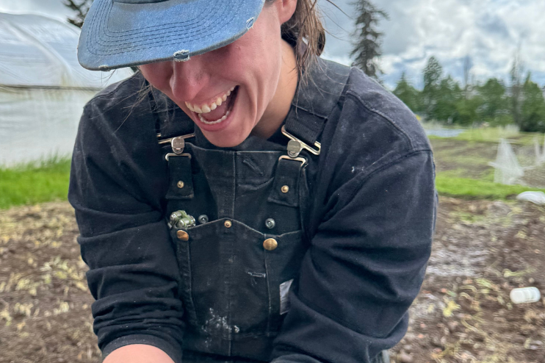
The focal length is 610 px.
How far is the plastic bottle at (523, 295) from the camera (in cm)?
457.0
